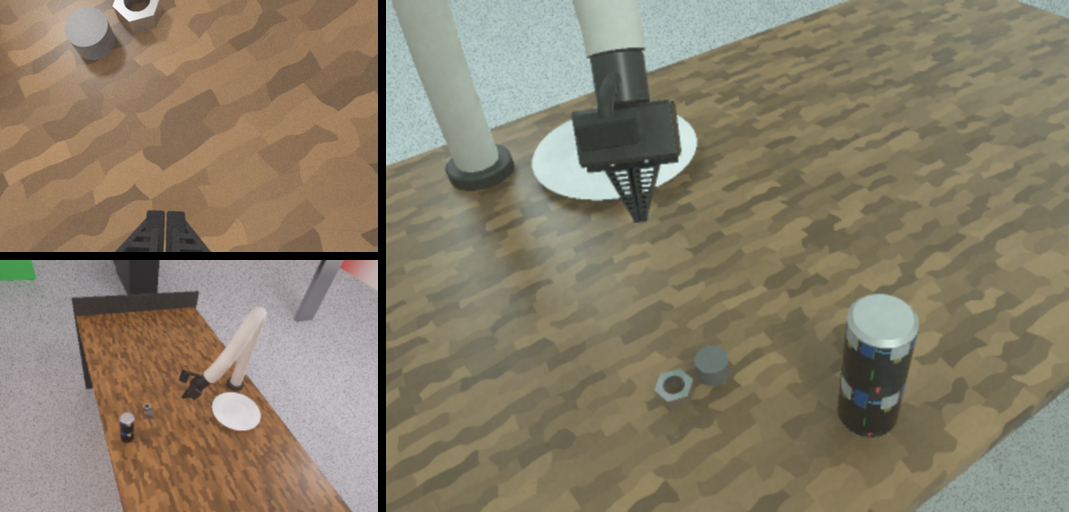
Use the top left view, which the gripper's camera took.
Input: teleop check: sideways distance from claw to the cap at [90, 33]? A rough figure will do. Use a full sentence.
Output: In the left-right direction, the cap at [90, 33] is displaced from the claw by 2 in to the left.
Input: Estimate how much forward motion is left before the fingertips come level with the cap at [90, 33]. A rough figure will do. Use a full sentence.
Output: To be level with the cap at [90, 33], the gripper must still advance 5 in.
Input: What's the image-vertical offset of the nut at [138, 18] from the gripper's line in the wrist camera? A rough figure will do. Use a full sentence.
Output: In the tool frame, the up-or-down offset from the tool line to the nut at [138, 18] is 3 in up.
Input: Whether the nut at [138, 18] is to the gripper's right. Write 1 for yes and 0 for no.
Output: 0
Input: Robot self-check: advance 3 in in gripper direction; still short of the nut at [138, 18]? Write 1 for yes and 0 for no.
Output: 1
